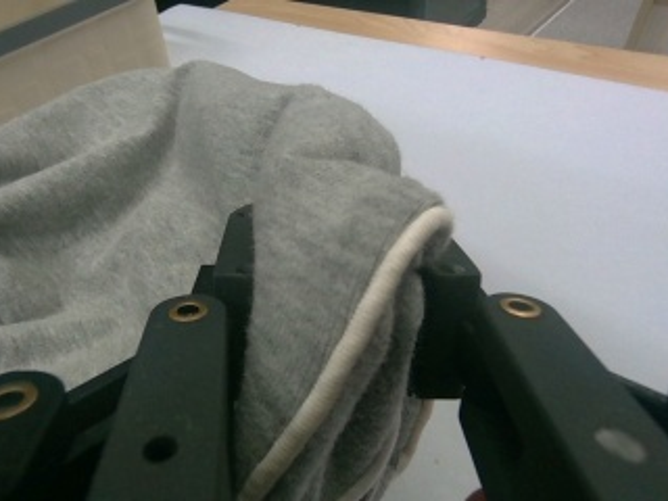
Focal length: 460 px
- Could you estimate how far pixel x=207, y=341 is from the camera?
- 2.6 in.
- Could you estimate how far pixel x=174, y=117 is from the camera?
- 6.6 in.
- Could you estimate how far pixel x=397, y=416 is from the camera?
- 3.3 in.
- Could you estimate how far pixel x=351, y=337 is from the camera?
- 2.7 in.
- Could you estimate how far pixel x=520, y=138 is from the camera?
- 12.1 in.
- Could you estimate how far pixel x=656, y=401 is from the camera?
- 2.8 in.
